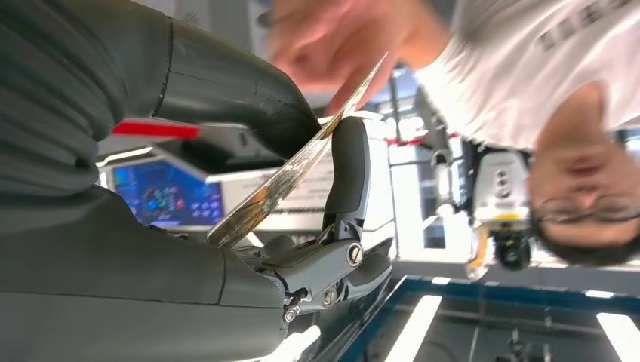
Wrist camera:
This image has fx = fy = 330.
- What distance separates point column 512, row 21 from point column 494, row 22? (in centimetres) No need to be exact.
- roughly 3 centimetres
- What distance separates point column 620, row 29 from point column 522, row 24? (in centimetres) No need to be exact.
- roughly 15 centimetres
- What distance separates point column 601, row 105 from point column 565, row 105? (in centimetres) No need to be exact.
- roughly 5 centimetres
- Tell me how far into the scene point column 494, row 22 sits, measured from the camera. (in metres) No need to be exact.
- The camera is 0.57 metres from point column 494, row 22.
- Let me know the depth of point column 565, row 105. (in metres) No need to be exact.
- I'd estimate 0.57 metres.
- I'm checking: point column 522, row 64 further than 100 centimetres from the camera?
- No
